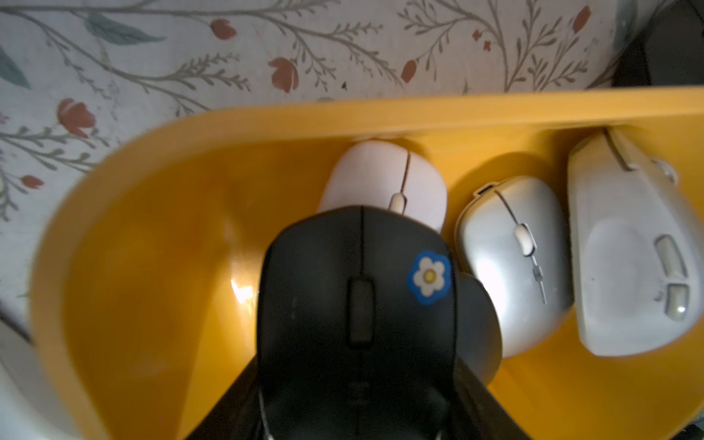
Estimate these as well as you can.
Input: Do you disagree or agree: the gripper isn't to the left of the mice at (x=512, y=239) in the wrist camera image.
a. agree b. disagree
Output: b. disagree
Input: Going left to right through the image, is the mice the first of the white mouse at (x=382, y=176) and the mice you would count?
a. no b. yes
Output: a. no
